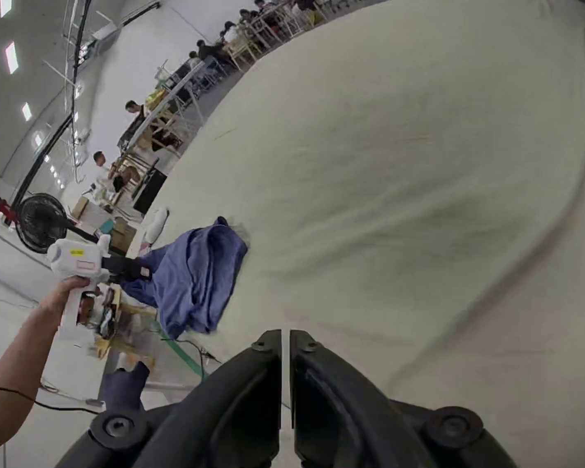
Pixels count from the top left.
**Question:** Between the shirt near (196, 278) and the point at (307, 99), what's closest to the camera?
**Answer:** The shirt near (196, 278).

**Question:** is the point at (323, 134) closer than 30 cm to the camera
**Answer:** No.

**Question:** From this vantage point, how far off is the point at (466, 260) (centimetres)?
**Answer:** 18.4 cm.

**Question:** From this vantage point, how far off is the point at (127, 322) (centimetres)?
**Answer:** 161.1 cm.

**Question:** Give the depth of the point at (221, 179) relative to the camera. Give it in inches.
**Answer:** 22.9 in.

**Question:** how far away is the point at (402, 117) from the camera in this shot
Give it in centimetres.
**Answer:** 31.5 cm.

